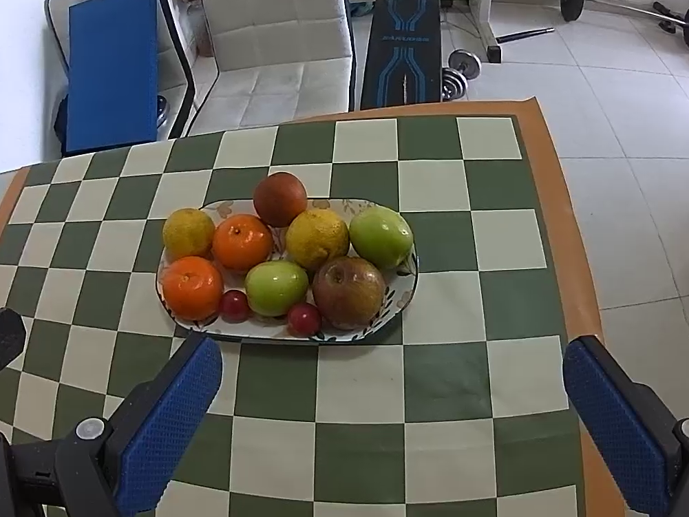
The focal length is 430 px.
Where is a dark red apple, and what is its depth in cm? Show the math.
Position in the image: (350, 289)
Opposite edges: (322, 265), (374, 316)
Span in pixels = √((374 − 322)² + (316 − 265)²) = 73 px
True span ≈ 6.2 cm
Depth = focal length × true span / span in pixels = 430 × 6.2 / 73 = 36.5 cm
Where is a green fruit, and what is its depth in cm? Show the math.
Position in the image: (380, 236)
Opposite edges: (353, 219), (409, 253)
Span in pixels = √((409 − 353)² + (253 − 219)²) = 66 px
True span ≈ 6.0 cm
Depth = focal length × true span / span in pixels = 430 × 6.0 / 66 = 39.1 cm
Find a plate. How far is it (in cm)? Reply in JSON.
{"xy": [399, 279], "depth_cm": 39.8}
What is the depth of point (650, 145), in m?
1.462
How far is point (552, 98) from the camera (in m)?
1.608
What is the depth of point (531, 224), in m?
0.449
